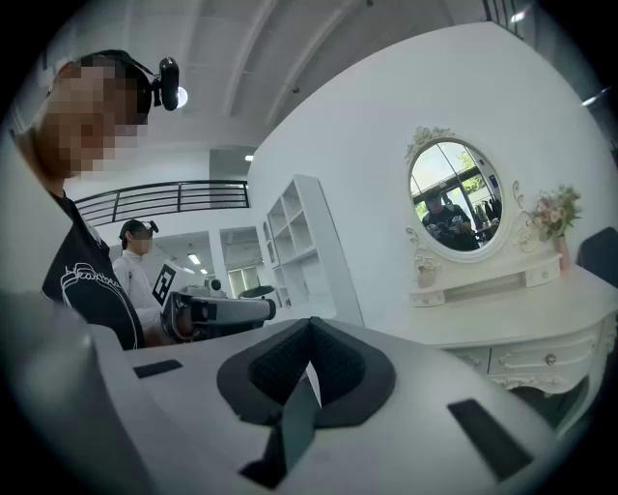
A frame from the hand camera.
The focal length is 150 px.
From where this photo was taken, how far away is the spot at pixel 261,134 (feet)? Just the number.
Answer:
12.8
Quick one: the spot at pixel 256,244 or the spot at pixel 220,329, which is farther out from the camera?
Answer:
spot at pixel 256,244
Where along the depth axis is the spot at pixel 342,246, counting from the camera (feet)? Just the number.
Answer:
3.9
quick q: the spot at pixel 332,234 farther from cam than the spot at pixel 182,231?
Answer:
no
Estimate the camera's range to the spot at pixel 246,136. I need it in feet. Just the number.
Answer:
12.4
